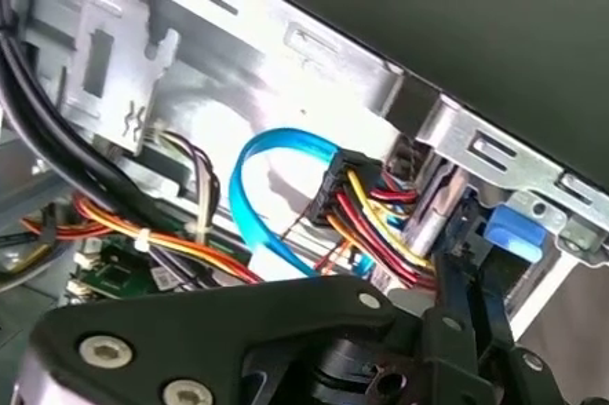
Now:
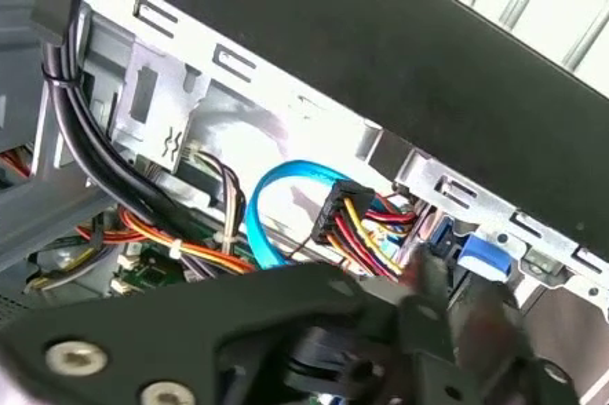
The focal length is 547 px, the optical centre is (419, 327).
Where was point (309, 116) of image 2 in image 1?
[311, 58]
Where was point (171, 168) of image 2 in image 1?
[134, 150]
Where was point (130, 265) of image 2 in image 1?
[89, 264]
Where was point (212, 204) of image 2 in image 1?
[182, 194]
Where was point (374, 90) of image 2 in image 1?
[395, 21]
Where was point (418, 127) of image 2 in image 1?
[448, 68]
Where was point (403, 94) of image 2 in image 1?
[431, 26]
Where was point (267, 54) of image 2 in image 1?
out of view
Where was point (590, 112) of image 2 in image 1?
out of view
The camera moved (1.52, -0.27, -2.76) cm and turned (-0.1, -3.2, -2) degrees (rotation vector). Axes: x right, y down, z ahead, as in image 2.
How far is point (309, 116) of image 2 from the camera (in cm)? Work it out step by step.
Match in image 1: (311, 58)
Lens distortion: small
Corrected for the turn = (311, 58) rotated by (0.1, 3.2, 2) degrees = (352, 56)
Disparity in y = 56 - 116 = -60 px
Pixels from centre = 56 - 327 = -271 px
Depth = (focal length * move down - pixels from centre * move ahead) / disparity = (547 * (-0.27) - (-271) * (-2.76)) / (-60) = (-147.69 - 747.96) / (-60) = -895.65 / (-60) = 14.9 cm
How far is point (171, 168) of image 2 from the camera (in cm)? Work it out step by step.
Match in image 1: (134, 150)
Lens distortion: small
Corrected for the turn = (134, 150) rotated by (0.1, 3.2, 2) degrees = (178, 145)
Disparity in y = 145 - 168 = -23 px
Pixels from centre = 145 - 327 = -182 px
Depth = (focal length * move down - pixels from centre * move ahead) / disparity = (547 * (-0.27) - (-182) * (-2.76)) / (-23) = (-147.69 - 502.32) / (-23) = -650.01 / (-23) = 28.3 cm
